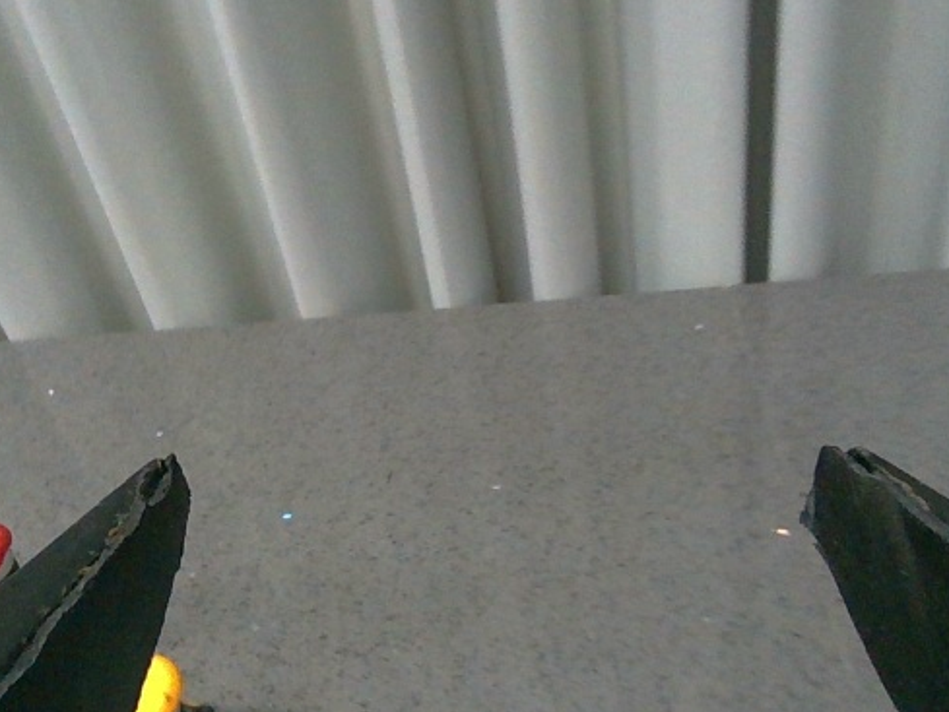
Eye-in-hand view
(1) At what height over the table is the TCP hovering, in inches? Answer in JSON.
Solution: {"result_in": 9.9}
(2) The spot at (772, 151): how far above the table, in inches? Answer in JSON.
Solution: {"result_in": 4.0}
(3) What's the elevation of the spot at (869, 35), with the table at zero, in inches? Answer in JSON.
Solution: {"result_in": 6.9}
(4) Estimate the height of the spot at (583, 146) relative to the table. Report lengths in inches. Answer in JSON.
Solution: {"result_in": 4.7}
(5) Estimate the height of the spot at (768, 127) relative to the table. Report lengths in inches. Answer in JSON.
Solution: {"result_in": 4.6}
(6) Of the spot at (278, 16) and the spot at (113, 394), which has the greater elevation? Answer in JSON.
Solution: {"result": "spot at (278, 16)"}
